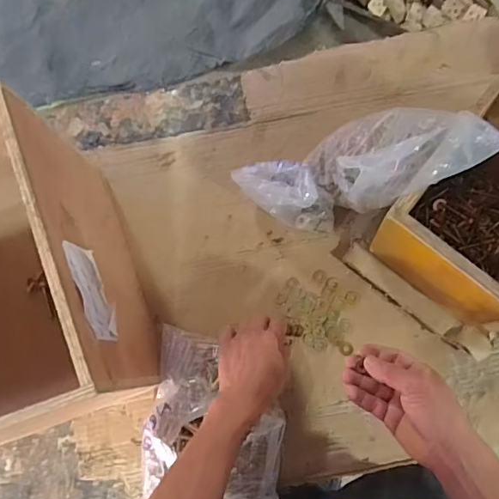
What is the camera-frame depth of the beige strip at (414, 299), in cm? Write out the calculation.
Edges: (344, 249), (490, 353)
True size across the view ~ 24.7 cm
Apparent size = sqrt((490 - 344)**2 + (353 - 249)**2) = 179 px
Focal length ~ 490 px
Depth = focal length * true size / apparent size = 490 * 24.7 / 179 = 67.6 cm
